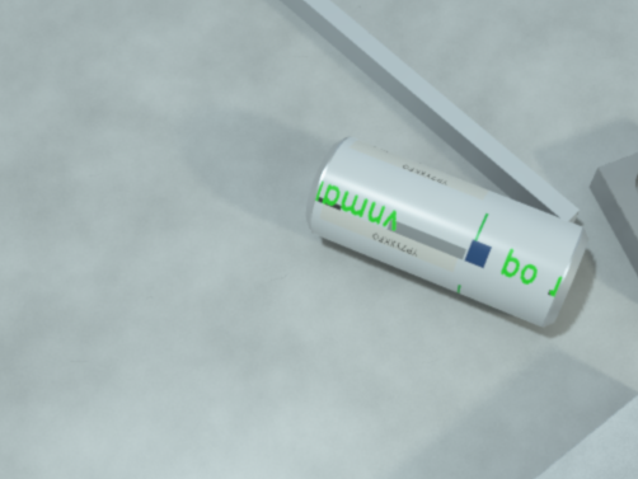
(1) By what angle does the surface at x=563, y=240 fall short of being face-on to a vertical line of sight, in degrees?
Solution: 15°.
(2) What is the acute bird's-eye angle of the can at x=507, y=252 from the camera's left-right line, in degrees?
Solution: 26°.
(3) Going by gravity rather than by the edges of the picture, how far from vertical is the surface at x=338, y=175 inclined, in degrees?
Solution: 78°.
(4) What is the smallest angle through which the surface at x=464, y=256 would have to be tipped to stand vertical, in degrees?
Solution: 49°.
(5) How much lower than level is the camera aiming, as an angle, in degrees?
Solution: 66°.
